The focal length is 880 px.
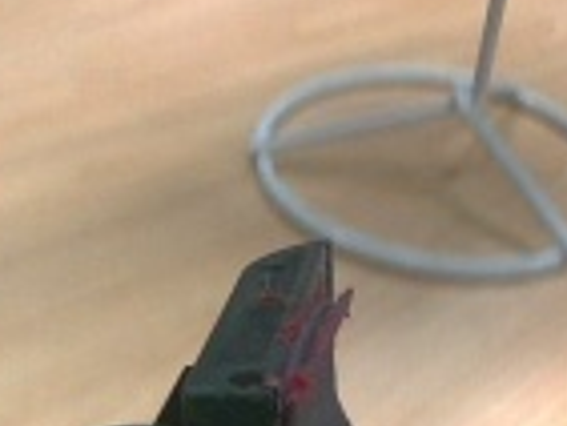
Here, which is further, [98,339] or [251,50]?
[251,50]

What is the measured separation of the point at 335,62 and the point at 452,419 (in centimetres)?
20.7

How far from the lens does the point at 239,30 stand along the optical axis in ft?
1.357

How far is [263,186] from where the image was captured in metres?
0.307

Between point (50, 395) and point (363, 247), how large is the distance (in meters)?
0.104

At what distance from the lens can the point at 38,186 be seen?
30.5cm

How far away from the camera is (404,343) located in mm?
246

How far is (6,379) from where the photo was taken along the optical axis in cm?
23.2

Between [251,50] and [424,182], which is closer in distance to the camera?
[424,182]

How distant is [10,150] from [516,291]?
0.182 meters

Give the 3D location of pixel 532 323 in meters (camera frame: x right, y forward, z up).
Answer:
(0.075, 0.255, -0.033)

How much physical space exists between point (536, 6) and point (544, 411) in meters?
0.294

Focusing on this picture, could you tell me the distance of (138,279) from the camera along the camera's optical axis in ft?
0.874

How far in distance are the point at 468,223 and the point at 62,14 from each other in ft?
0.720

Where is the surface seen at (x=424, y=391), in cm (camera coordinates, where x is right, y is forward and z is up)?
(3.8, 23.2, -4.9)

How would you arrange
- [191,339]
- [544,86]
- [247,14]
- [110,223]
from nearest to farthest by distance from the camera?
[191,339] < [110,223] < [544,86] < [247,14]

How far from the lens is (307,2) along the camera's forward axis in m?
0.444

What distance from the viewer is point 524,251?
0.935 feet

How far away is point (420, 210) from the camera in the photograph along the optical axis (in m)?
0.302

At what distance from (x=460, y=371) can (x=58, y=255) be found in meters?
0.126

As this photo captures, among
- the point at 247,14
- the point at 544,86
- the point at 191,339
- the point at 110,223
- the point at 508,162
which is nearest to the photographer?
the point at 191,339

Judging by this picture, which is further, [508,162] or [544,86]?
[544,86]

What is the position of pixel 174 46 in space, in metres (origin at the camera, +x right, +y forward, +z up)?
(-0.045, 0.397, 0.072)
